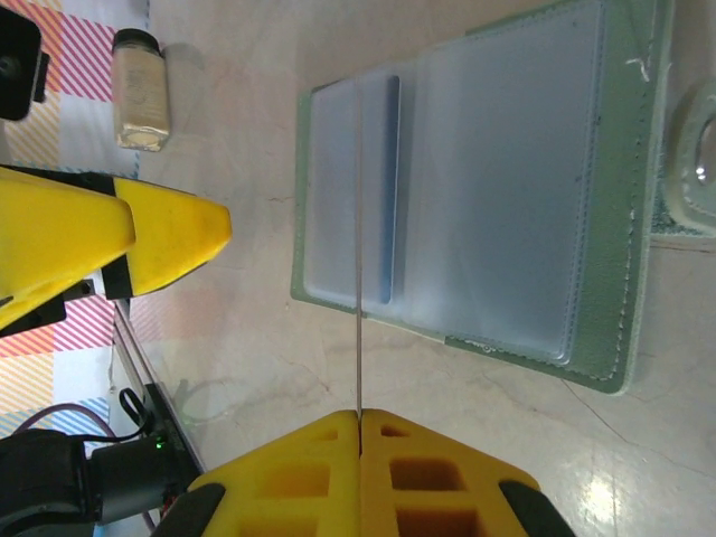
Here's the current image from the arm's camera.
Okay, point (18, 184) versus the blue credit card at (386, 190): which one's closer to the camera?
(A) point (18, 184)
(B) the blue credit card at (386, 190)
A
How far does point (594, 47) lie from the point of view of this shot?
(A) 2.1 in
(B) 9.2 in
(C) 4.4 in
C
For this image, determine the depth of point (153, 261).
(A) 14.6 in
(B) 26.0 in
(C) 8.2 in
C
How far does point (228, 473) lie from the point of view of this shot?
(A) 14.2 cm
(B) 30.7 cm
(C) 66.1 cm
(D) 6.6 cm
D
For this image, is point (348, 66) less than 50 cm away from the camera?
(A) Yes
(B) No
A
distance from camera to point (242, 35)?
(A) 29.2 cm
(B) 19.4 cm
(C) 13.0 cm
A
